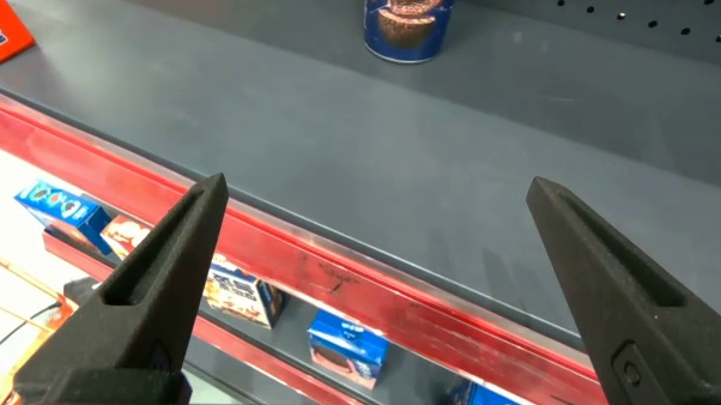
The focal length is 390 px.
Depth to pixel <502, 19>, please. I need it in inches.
15.3 in.
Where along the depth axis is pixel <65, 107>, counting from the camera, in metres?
0.284 m.
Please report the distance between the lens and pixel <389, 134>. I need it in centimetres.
28.9 cm.
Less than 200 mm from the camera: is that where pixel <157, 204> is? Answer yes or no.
No.
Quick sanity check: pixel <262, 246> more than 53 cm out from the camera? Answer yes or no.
No.
